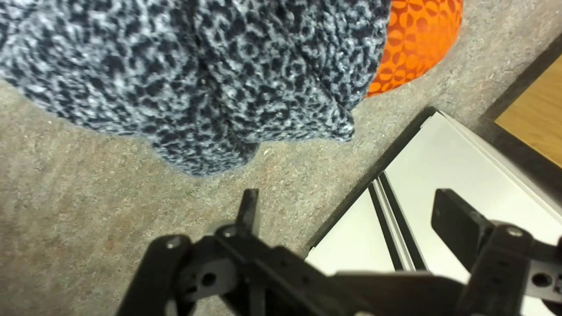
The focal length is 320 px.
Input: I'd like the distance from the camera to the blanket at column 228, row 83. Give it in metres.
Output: 0.230 metres from the camera.
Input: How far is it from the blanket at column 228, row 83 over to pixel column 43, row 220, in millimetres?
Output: About 1913 millimetres apart.
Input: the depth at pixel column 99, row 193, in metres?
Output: Roughly 1.567 metres from the viewpoint.
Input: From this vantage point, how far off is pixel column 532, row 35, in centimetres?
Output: Somewhere near 113.1 centimetres.
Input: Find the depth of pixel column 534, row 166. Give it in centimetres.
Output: It's about 106.0 centimetres away.
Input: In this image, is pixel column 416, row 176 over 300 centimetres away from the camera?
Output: nope
